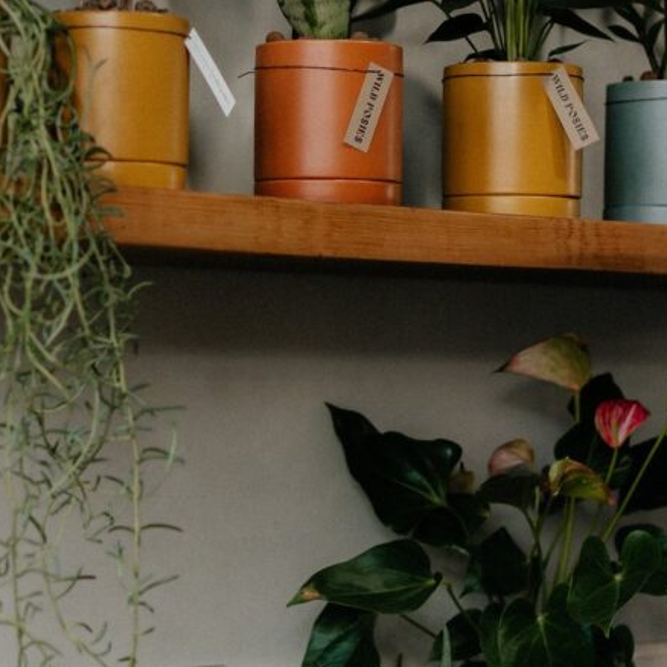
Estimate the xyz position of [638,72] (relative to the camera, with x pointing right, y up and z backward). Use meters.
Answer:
(0.34, 0.29, -2.42)

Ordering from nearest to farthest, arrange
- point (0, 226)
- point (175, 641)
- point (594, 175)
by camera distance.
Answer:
1. point (0, 226)
2. point (175, 641)
3. point (594, 175)

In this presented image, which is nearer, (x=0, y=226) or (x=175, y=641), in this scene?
(x=0, y=226)

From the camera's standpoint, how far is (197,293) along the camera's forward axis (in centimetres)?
204

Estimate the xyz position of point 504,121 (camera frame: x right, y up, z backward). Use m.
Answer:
(0.16, 0.20, -2.05)

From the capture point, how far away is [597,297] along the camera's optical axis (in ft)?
7.82

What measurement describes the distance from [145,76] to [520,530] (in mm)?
758

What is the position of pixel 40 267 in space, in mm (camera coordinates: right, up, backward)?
(-235, 53, -1681)

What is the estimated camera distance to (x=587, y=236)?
79.4 inches

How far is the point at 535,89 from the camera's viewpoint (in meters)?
2.06

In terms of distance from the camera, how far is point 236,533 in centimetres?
206

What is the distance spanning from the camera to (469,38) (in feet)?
7.34

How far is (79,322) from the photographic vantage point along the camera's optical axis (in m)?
1.71

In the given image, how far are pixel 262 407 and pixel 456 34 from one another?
0.42 m

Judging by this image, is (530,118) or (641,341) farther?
(641,341)

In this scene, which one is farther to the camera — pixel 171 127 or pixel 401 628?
pixel 401 628

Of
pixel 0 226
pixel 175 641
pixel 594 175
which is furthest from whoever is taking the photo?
pixel 594 175

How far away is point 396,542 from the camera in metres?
2.07

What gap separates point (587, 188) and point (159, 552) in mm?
678

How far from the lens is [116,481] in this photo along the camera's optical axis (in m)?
1.87

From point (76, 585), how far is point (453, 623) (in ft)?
1.36

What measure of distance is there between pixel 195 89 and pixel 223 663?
1.83ft

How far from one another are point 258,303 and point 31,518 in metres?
0.47
